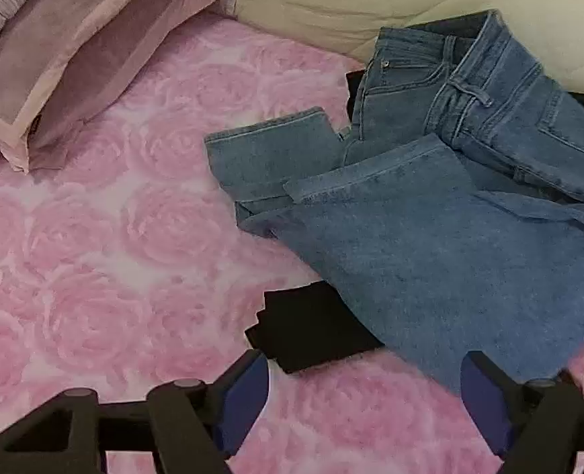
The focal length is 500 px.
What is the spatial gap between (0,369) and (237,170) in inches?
14.88

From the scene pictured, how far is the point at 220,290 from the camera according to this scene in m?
0.539

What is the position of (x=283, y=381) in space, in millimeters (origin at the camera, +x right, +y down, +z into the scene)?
(-10, 139, 466)

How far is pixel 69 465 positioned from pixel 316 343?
1.337ft

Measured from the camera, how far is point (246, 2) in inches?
30.71

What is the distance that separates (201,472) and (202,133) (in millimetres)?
639

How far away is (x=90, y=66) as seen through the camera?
61.6 centimetres

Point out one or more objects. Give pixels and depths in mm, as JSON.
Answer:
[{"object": "pink bedspread", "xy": [39, 281], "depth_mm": 561}, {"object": "purple pillow", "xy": [86, 33], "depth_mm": 569}, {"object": "black garment", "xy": [308, 328], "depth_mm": 473}]

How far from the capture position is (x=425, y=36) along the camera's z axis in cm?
58.1

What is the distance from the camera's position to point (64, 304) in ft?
1.779

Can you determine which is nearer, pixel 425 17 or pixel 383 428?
pixel 383 428

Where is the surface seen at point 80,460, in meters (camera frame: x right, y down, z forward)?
(-0.035, 0.035, 0.070)

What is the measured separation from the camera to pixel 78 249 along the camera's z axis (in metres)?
0.582

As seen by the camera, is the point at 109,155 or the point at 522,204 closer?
the point at 522,204

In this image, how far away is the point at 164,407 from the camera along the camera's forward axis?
3.60 inches

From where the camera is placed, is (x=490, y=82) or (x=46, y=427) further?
(x=490, y=82)

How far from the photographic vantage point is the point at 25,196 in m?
0.636

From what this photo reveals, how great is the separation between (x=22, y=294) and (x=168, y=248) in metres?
0.201
